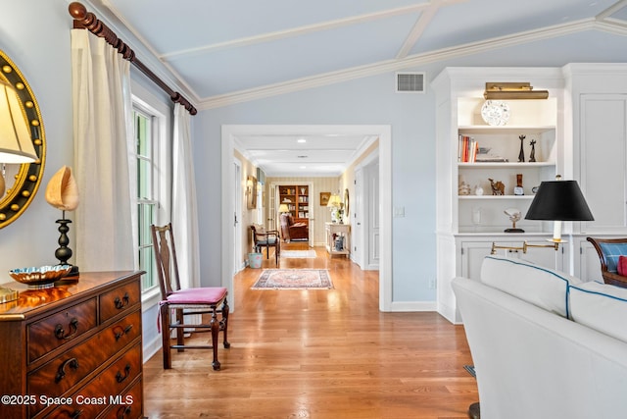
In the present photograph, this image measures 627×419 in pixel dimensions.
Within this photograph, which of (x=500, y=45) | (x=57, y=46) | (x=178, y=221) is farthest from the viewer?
(x=500, y=45)

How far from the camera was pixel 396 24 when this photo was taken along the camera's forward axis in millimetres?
3238

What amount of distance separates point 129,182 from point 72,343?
52.5 inches

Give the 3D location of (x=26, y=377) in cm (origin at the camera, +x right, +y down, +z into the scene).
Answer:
(-88, 52, 112)

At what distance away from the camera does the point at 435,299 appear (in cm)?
426

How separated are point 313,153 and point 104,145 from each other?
19.4 feet

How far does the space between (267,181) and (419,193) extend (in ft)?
27.8

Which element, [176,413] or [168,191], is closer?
[176,413]

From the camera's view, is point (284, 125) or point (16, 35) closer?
point (16, 35)

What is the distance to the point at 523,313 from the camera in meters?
1.29

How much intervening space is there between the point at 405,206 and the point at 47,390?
3.66 m

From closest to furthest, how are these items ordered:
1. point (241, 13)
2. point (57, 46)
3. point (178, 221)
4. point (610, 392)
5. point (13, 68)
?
1. point (610, 392)
2. point (13, 68)
3. point (57, 46)
4. point (241, 13)
5. point (178, 221)

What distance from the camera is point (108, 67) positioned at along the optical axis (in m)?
2.21

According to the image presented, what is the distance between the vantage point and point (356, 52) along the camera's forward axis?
12.1 ft

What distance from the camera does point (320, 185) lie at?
12141mm

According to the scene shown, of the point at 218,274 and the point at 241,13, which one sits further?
the point at 218,274

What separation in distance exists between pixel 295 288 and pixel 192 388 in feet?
10.2

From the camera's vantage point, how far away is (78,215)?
1.98 meters

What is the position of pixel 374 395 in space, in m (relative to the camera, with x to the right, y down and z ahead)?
(0.39, 1.19, 2.33)

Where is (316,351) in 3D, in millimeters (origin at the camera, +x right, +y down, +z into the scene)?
(29, 1185, 3043)

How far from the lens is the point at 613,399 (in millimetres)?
951

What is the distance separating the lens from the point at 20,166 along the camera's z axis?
161 cm

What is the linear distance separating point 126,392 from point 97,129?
4.68 ft
